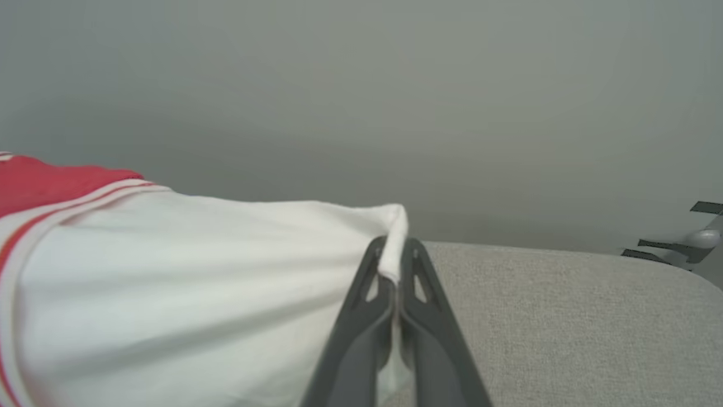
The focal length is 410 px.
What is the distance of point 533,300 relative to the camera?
33.2 cm

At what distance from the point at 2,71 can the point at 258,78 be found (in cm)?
33.2

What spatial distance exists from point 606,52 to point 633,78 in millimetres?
44

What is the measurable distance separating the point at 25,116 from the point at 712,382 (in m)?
0.820

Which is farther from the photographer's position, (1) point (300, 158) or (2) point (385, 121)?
(1) point (300, 158)

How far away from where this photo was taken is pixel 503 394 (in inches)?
11.07

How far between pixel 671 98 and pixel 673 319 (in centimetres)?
21.7

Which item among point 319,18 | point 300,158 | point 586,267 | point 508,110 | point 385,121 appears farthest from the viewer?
point 300,158

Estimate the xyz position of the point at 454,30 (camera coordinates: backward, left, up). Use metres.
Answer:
(-0.374, -0.086, 0.160)

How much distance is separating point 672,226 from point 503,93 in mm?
337

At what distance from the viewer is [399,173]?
0.540 metres

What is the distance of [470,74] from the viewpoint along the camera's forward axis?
408 mm

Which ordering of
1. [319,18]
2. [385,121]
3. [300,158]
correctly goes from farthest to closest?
[300,158]
[385,121]
[319,18]

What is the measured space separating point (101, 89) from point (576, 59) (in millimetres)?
545

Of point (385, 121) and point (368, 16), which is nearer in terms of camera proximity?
point (368, 16)

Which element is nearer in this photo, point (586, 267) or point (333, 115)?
point (586, 267)

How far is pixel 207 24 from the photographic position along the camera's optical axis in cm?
41.6

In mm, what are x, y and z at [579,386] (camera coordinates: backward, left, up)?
(-284, -160, -134)

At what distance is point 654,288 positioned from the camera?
1.127 ft

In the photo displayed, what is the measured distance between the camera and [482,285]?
13.50 inches

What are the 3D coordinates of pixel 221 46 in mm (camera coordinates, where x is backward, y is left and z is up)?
(-435, 147, 165)

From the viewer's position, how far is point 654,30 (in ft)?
1.107

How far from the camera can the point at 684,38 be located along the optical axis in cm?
33.7
